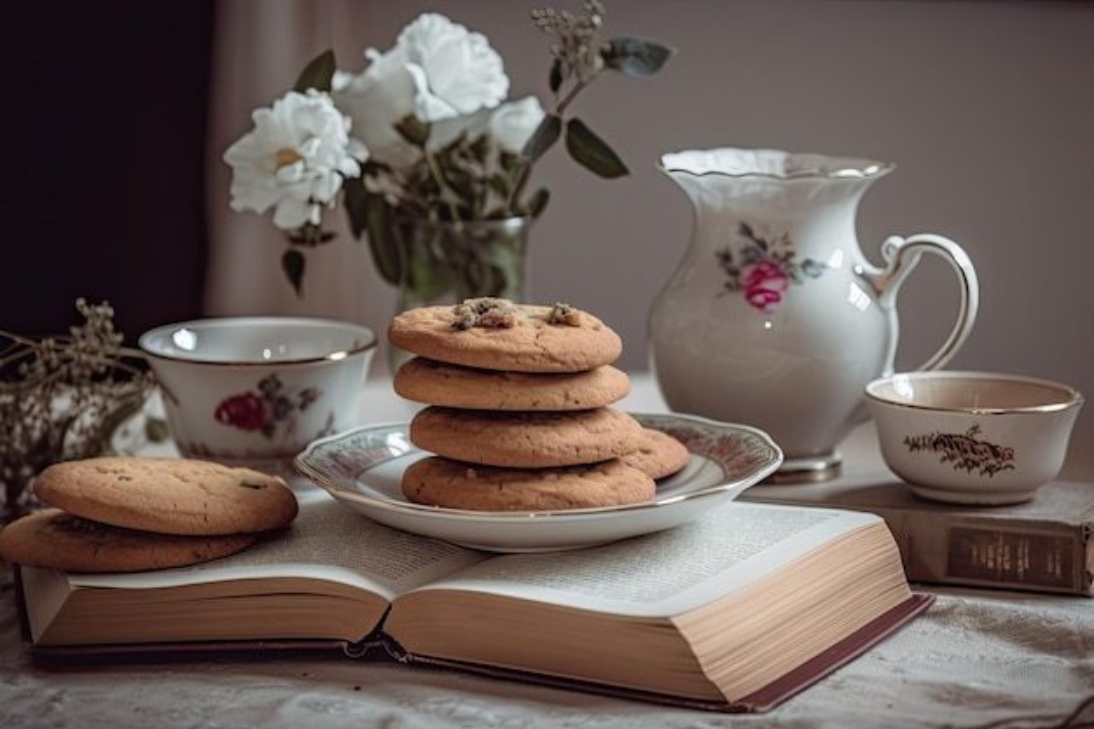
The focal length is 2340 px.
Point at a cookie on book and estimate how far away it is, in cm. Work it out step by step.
Pixel: (170, 495)
Opposite edges: (34, 485), (296, 506)
Size in pixels = sqrt((296 - 34)^2 + (506 - 485)^2) = 263 px
True size: about 9.4 cm
Distance from the camera = focal length * true size / size in pixels = 2340 * 9.4 / 263 = 83.6 cm
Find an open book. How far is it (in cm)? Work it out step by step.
Pixel: (523, 605)
Opposite edges: (27, 605), (928, 598)
Size in pixels = sqrt((928 - 27)^2 + (605 - 598)^2) = 901 px
True size: about 31.2 cm
Distance from the camera = focal length * true size / size in pixels = 2340 * 31.2 / 901 = 81.0 cm
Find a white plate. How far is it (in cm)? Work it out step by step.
Pixel: (542, 530)
Opposite edges: (308, 478), (780, 464)
Size in pixels = sqrt((780 - 308)^2 + (478 - 464)^2) = 472 px
True size: about 17.6 cm
Distance from the camera = focal length * true size / size in pixels = 2340 * 17.6 / 472 = 87.3 cm
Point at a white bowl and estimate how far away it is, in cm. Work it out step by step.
Pixel: (257, 383)
Opposite edges: (161, 388), (366, 374)
Size in pixels = sqrt((366 - 161)^2 + (388 - 374)^2) = 205 px
True size: about 8.7 cm
Distance from the camera = focal length * true size / size in pixels = 2340 * 8.7 / 205 = 99.3 cm
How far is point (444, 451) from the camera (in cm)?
83.3
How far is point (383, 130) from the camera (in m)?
1.120
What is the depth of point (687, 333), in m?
0.975
